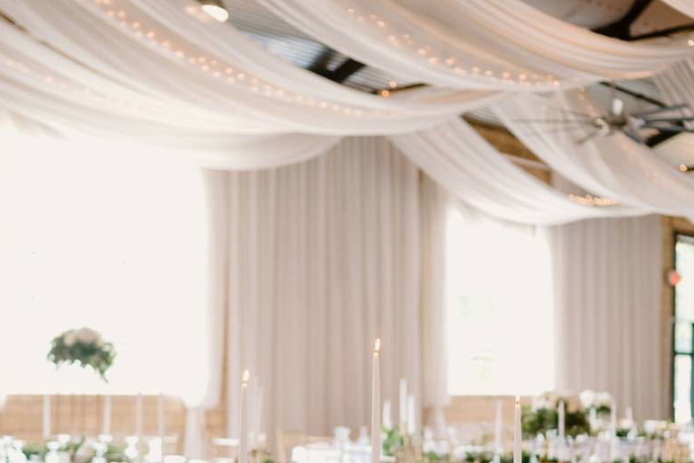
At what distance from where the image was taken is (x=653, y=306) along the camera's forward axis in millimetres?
16219

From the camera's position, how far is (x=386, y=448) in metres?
9.97

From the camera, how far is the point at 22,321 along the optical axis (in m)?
10.0

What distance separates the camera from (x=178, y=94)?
286 inches

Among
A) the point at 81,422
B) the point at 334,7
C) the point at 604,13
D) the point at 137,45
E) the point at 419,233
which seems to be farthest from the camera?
the point at 419,233

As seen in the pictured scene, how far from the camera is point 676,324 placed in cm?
1693

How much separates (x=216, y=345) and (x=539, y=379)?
17.0ft

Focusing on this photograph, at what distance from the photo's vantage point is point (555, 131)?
971 centimetres

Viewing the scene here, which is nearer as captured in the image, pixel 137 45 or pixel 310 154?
pixel 137 45

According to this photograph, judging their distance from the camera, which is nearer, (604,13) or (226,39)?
(226,39)

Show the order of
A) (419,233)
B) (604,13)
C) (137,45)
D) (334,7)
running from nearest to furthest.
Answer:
1. (334,7)
2. (137,45)
3. (604,13)
4. (419,233)

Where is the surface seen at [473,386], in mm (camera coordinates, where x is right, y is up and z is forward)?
(1556, -1905, 14006)

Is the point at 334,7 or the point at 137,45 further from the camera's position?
the point at 137,45

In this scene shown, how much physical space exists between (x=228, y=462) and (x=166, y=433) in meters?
2.79

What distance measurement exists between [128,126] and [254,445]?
2.78m

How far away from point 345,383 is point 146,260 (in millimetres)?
2708

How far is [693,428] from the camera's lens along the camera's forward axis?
42.6ft

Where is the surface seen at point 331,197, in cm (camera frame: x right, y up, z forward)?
(-17, 37, 1238)

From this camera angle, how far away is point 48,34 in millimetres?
6501

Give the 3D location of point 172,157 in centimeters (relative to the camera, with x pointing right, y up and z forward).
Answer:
(-150, 63, 979)

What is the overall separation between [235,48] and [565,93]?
12.4 ft

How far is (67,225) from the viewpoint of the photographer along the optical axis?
33.9 feet

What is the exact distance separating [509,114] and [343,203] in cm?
343
